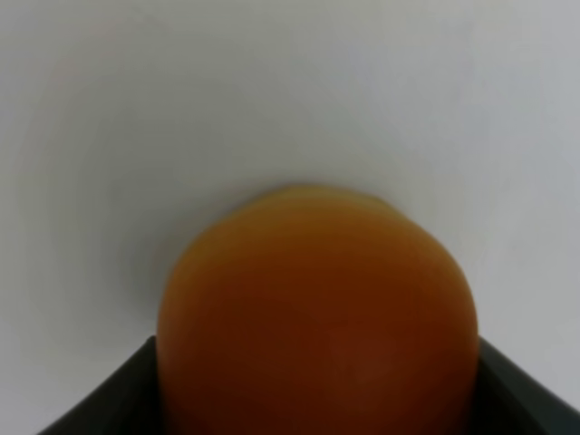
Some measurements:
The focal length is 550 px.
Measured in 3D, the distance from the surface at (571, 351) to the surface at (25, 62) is 14.1 cm.
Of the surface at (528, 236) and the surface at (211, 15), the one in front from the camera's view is the surface at (211, 15).
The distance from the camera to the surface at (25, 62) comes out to 10.6 cm.
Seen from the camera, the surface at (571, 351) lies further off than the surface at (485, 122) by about 2.5 cm.
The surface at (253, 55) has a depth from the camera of 10.8 cm.
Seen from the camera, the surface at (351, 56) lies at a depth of 10.9 cm.
